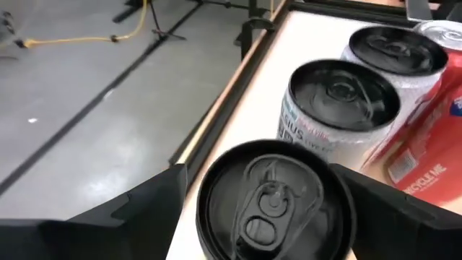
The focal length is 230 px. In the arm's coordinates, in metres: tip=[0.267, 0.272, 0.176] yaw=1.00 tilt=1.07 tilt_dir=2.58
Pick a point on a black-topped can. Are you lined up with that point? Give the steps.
Black-topped can: at (274, 202)
Going straight down, the gripper lands at: (254, 173)
Error right in the picture: about 0.005 m
Error up in the picture: about -0.021 m
Picture right, in the arm's axes = (cos(yaw), sin(yaw)) = (cos(1.00), sin(1.00)) = (0.540, 0.841)
Picture up, in the arm's axes = (-sin(yaw), cos(yaw)) = (-0.841, 0.540)
Move = error right * picture right + error up * picture up = 0.005 * (0.540, 0.841) + (-0.021) * (-0.841, 0.540) = (0.020, -0.007) m
New position = tip + move = (0.267, 0.272) + (0.020, -0.007) = (0.287, 0.265) m
Length of the move = sqrt(0.020^2 + (-0.007)^2) = 0.021 m
Lined up (within 0.02 m)? 0.021 >= 0.02, so no
